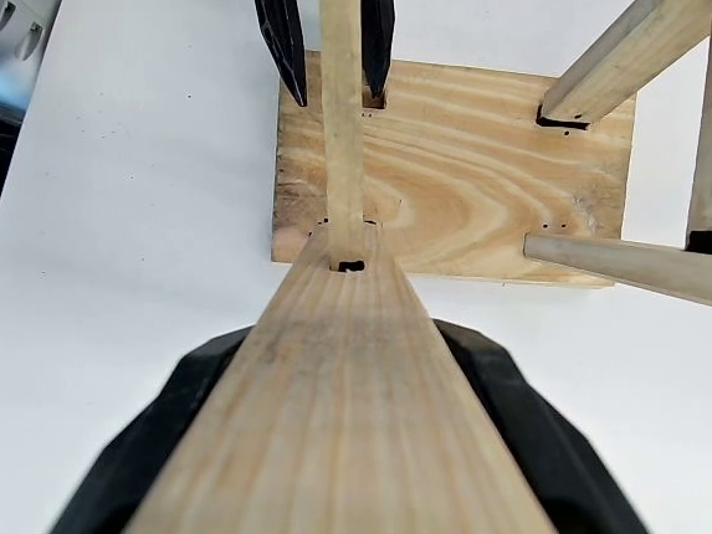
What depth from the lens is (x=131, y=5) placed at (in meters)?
0.26

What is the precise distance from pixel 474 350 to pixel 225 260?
21.4 cm

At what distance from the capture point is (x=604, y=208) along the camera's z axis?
245mm

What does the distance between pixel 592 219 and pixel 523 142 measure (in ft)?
0.22

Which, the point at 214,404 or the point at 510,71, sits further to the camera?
the point at 510,71

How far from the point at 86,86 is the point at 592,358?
39.0 cm

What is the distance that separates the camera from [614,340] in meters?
0.26

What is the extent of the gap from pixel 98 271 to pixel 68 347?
0.178 feet

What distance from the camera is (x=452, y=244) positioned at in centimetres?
24.0

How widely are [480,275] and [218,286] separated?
6.79 inches

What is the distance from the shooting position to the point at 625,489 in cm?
26.0

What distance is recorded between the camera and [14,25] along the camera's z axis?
0.23 metres

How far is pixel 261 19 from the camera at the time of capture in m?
0.20

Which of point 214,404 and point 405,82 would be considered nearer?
point 214,404

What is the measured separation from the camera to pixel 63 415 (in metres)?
0.25

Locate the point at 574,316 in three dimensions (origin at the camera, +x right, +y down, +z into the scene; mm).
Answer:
(151, 34, 259)

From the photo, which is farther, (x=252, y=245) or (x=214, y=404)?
(x=252, y=245)

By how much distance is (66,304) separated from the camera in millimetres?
250

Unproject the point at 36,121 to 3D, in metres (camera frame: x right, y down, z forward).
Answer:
(-0.211, -0.097, 0.256)

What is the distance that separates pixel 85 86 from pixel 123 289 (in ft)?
0.45

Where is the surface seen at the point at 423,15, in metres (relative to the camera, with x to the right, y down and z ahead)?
(0.046, -0.172, 0.269)
